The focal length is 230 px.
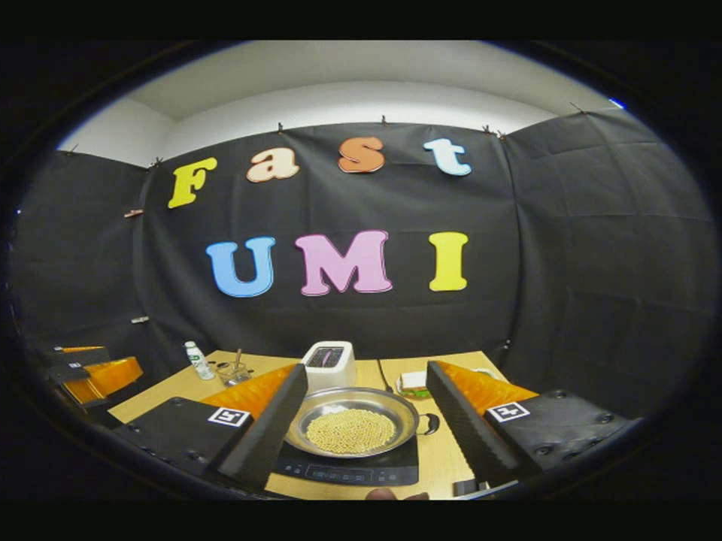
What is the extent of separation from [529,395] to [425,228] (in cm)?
86.3

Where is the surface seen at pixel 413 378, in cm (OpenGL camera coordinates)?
(15.2, -34.9, -57.4)

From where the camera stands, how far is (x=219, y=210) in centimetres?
86.6

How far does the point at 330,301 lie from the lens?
3.008ft

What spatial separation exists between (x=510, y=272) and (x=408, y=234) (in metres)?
0.511

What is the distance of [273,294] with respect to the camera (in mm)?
928

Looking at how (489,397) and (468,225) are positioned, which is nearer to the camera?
(489,397)

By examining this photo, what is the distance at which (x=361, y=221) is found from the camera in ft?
2.881

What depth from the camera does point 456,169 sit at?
0.837 meters

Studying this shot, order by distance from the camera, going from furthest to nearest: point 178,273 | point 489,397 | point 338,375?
point 178,273 → point 338,375 → point 489,397

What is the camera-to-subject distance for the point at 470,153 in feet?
2.700

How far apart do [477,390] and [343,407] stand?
1.520ft

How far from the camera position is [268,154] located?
0.864 m

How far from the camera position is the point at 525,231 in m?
0.793

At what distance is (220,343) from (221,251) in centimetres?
53.7

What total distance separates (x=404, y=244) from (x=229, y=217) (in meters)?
0.797

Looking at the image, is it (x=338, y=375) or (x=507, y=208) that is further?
(x=507, y=208)

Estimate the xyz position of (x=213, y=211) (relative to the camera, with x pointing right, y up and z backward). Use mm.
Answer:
(-686, 333, -857)

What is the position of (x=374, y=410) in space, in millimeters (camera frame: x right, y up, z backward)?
(30, -356, -418)

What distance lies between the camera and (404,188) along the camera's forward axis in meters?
0.863

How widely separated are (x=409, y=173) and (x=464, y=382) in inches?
36.95

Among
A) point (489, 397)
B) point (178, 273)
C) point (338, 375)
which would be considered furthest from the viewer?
point (178, 273)

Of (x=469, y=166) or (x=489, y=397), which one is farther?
(x=469, y=166)
